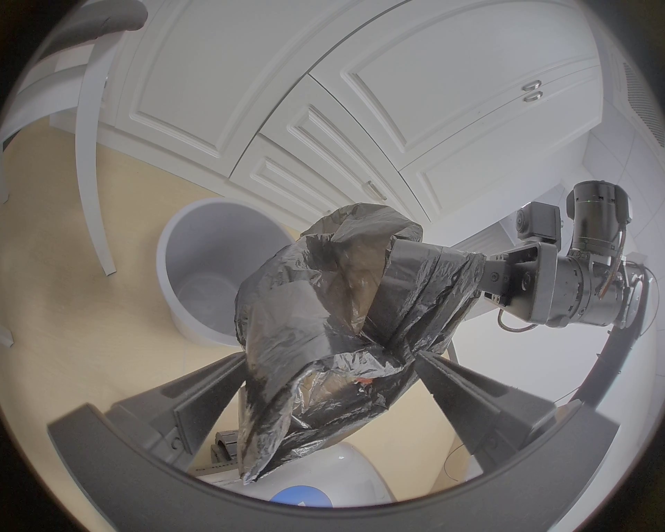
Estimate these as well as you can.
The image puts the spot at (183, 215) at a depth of 18.7 centimeters.
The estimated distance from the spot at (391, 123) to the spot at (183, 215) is 52.1 centimeters.
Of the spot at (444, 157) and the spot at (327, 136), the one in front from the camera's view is the spot at (327, 136).
